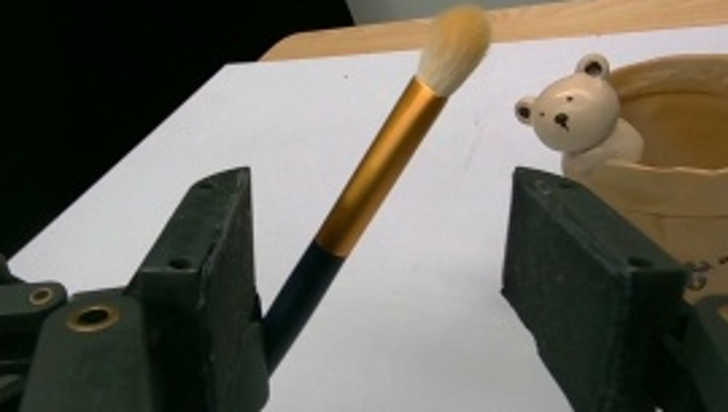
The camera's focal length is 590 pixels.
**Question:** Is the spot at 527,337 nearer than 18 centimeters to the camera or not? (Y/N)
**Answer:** N

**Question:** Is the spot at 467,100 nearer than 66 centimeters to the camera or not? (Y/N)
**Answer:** Y

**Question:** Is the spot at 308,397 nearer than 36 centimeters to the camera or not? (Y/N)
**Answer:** Y

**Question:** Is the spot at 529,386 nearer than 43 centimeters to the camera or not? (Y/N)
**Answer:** Y

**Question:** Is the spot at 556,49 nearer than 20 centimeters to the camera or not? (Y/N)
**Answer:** N

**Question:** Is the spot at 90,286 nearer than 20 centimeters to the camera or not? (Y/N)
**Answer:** N

